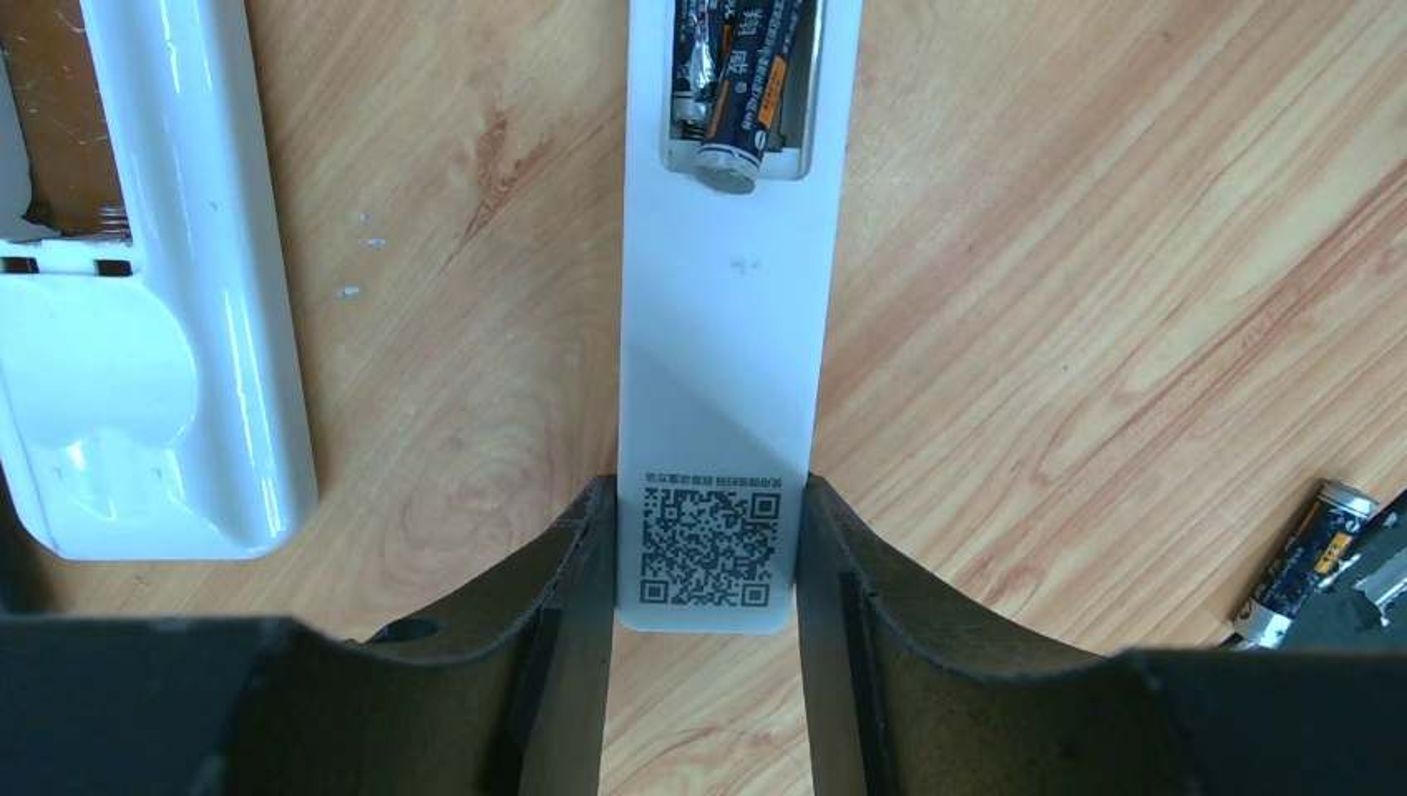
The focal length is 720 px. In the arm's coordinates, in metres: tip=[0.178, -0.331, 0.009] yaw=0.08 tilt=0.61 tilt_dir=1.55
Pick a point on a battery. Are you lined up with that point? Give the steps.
Battery: at (745, 120)
Spot straight below the gripper: (709, 488)
Error right in the picture ≈ 0.003 m
Error up in the picture ≈ 0.070 m
Picture right, in the arm's axes = (cos(yaw), sin(yaw)) = (cos(0.08), sin(0.08)) = (0.997, 0.080)
Picture up, in the arm's axes = (-sin(yaw), cos(yaw)) = (-0.080, 0.997)
Move = error right × picture right + error up × picture up = 0.003 × (0.997, 0.080) + 0.070 × (-0.080, 0.997) = (-0.003, 0.070) m
New position = tip + move = (0.178, -0.331) + (-0.003, 0.070) = (0.175, -0.261) m
Length of the move = √((-0.003)² + 0.070²) = 0.070 m
Lined up (within 0.02 m)? 0.070 ≥ 0.02, so no
